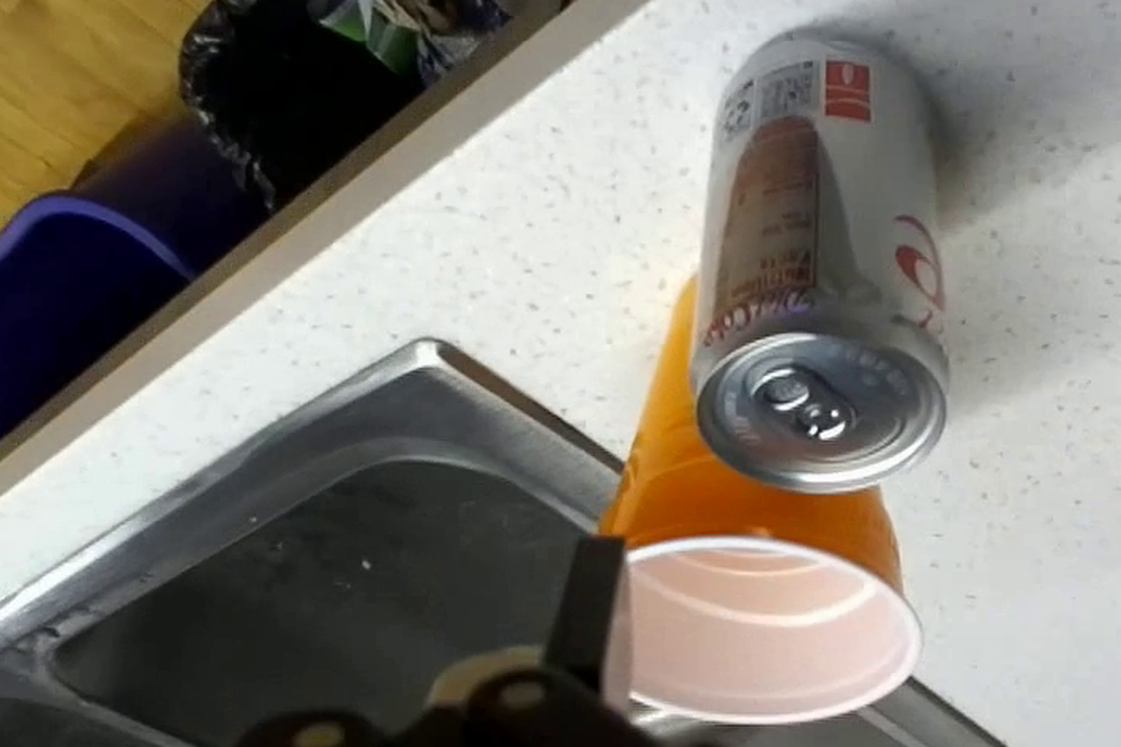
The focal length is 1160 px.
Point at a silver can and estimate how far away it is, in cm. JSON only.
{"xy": [820, 368], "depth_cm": 23.9}
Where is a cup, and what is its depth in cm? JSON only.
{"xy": [771, 618], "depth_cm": 33.6}
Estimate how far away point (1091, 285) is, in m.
0.36
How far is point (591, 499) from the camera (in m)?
0.47
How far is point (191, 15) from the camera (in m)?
1.38
